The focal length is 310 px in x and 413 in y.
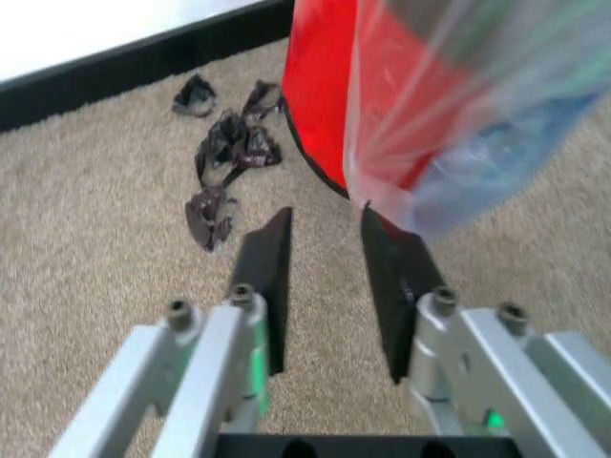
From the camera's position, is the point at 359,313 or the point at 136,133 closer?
the point at 359,313

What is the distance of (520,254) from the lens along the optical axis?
1.175 ft

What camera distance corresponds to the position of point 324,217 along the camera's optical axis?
372mm

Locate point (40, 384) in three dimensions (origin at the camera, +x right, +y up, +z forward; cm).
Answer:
(-25.1, -10.9, 29.2)

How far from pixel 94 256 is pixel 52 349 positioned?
0.262 feet

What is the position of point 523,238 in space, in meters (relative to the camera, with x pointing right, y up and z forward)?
(0.260, -0.006, 0.367)

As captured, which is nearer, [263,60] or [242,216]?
[242,216]

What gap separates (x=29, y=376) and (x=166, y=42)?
1.090 feet

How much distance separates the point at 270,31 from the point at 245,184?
0.21 meters

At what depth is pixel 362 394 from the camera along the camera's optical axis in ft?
0.97

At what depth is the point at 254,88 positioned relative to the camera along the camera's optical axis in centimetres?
45.1

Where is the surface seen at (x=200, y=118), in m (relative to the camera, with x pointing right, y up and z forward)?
(-0.144, 0.116, 0.426)

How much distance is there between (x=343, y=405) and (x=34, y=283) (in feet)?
1.11

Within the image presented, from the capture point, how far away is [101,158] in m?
0.40

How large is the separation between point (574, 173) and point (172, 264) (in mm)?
515

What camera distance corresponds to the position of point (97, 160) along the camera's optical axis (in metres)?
0.40

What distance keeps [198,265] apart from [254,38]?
283 mm

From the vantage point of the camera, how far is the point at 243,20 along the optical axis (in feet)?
1.47

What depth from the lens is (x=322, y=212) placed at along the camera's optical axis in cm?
37.4

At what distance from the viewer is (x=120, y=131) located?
0.41 metres
